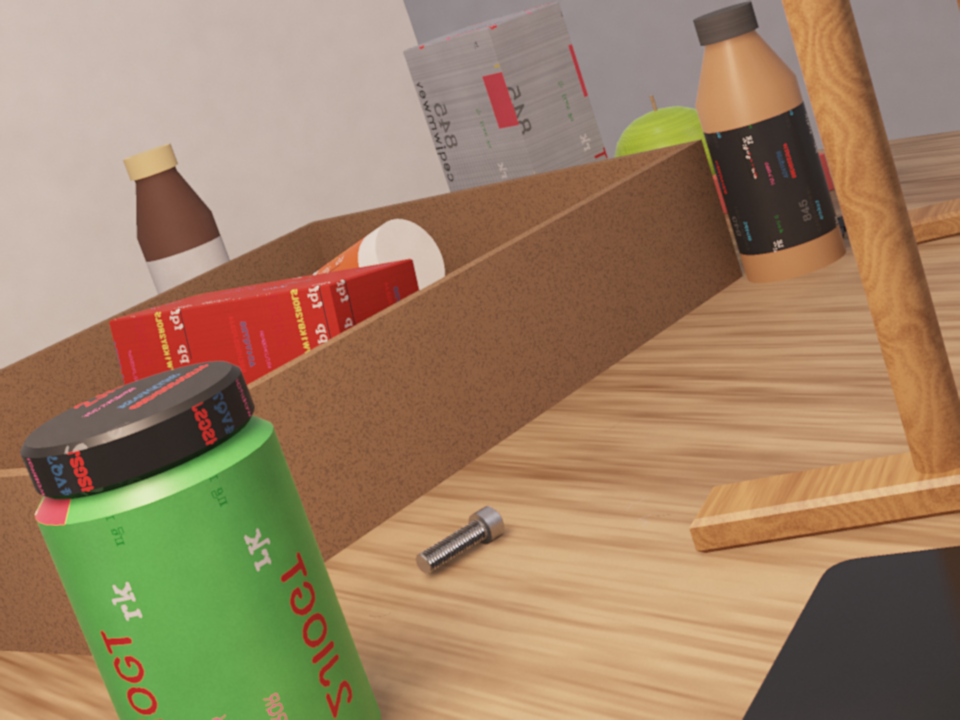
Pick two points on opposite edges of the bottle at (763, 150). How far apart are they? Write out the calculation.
True span ≈ 13.6 cm
Edges: (721, 9), (800, 275)
Span in the image = √((800 − 721)² + (275 − 9)²) = 277 px
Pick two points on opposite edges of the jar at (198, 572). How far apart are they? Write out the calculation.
True span ≈ 6.7 cm
Edges: (77, 618), (311, 530)
Span in the image = √((311 − 77)² + (618 − 530)²) = 250 px
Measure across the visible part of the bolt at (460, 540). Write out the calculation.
True span ≈ 3.6 cm
Edges: (419, 567), (500, 516)
Span in the image = √((500 − 419)² + (567 − 516)²) = 96 px
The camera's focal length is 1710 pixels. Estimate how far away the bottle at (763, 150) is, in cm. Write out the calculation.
Distance from the camera = focal length × true span / span in the image = 1710 × 13.6 / 277 = 84.0 cm
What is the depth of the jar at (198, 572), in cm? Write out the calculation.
Distance from the camera = focal length × true span / span in the image = 1710 × 6.7 / 250 = 45.8 cm
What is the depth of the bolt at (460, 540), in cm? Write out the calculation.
Distance from the camera = focal length × true span / span in the image = 1710 × 3.6 / 96 = 64.1 cm
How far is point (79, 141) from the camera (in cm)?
131.6
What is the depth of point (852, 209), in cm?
49.5
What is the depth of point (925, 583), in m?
0.452
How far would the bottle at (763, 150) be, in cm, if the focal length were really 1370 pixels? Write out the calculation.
Distance from the camera = focal length × true span / span in the image = 1370 × 13.6 / 277 = 67.3 cm
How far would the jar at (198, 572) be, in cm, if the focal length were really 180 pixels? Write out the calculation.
Distance from the camera = focal length × true span / span in the image = 180 × 6.7 / 250 = 4.8 cm
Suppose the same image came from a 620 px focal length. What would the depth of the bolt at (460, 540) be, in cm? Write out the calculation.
Distance from the camera = focal length × true span / span in the image = 620 × 3.6 / 96 = 23.2 cm
